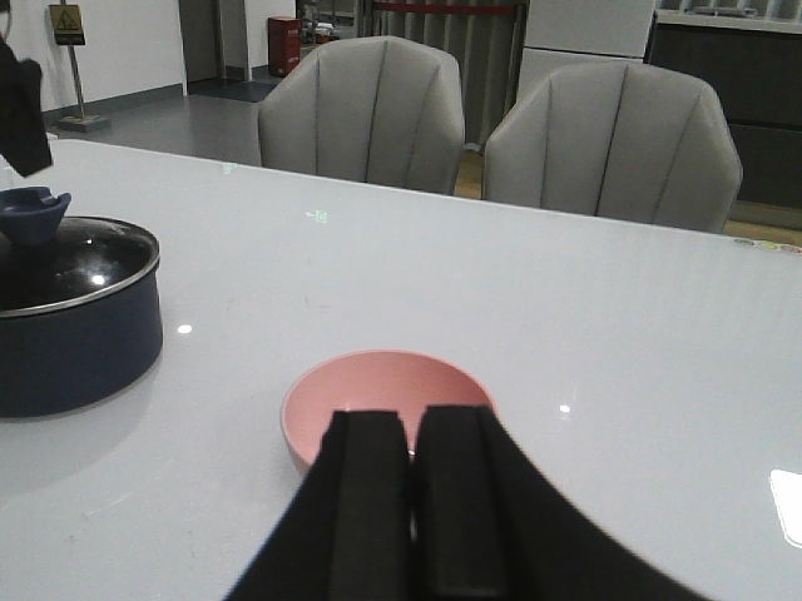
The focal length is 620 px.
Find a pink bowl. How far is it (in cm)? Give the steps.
Location: (391, 381)
Edge pixels: (282, 421), (477, 382)
Size in pixels = sqrt((477 - 282)^2 + (421 - 382)^2) = 199 px
True size ≈ 13.2 cm
Distance = focal length * true size / size in pixels = 620 * 13.2 / 199 = 41.1 cm
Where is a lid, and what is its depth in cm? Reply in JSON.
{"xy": [95, 256], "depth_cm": 48.0}
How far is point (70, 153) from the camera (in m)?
1.032
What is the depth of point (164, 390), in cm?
48.5
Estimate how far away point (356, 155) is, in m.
1.462
